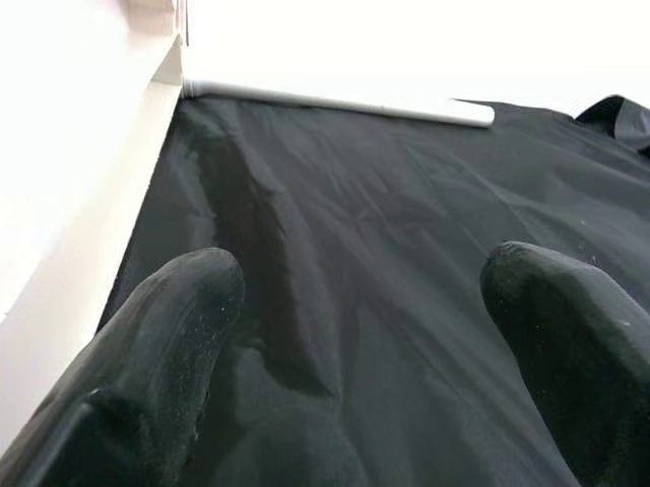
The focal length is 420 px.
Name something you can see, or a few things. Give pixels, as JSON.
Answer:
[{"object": "tabletop", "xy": [71, 183]}]

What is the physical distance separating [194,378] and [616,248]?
0.33m

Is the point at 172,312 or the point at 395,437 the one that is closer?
the point at 172,312

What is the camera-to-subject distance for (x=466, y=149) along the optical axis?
0.43m

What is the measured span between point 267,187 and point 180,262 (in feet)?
0.64

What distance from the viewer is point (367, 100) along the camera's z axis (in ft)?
1.51

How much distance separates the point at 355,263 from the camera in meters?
0.22

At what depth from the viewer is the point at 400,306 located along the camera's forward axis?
196 mm

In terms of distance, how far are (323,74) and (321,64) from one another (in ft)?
0.04

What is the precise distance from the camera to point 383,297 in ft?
0.66

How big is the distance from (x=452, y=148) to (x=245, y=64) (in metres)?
0.26

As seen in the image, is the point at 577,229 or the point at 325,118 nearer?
the point at 577,229

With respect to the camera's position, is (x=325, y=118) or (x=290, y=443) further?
(x=325, y=118)

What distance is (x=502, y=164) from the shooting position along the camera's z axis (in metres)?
0.41

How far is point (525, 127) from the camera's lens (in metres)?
0.53

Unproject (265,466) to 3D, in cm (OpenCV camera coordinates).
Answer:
(-1.8, 6.6, 12.3)

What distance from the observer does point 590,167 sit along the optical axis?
1.482ft

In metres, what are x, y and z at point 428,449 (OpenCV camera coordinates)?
(0.033, 0.067, 0.136)
